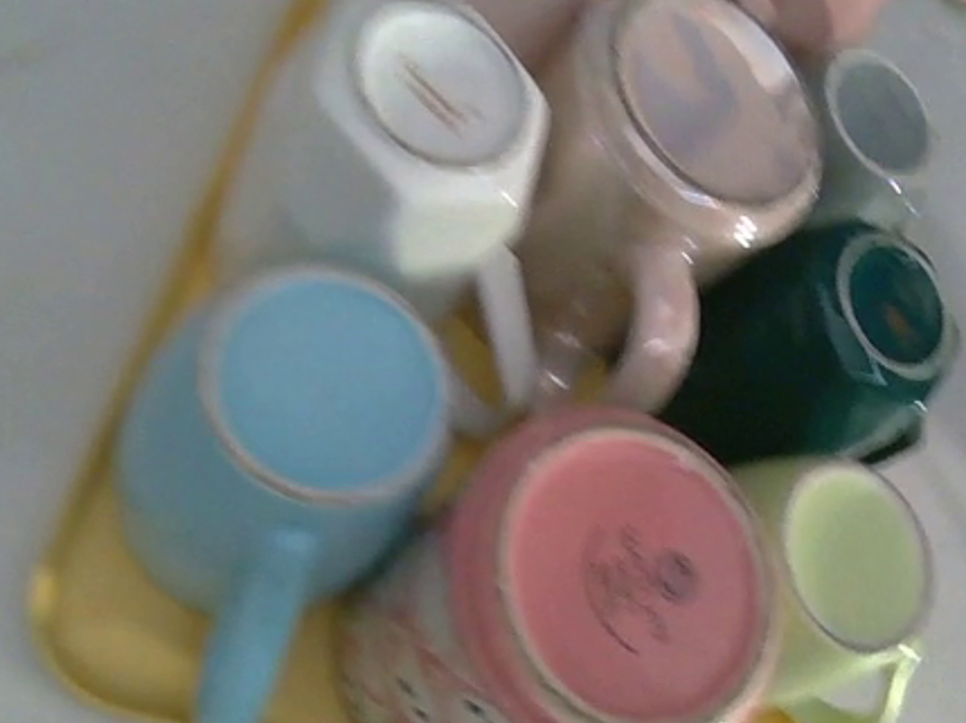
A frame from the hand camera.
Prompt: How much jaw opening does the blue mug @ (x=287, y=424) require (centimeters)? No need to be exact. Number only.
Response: 7

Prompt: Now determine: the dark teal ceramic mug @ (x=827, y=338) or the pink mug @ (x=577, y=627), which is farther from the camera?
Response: dark teal ceramic mug

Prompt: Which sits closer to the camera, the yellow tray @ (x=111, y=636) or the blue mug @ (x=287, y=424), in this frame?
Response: blue mug

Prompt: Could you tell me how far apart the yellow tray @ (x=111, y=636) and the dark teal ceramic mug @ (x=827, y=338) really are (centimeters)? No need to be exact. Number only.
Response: 23

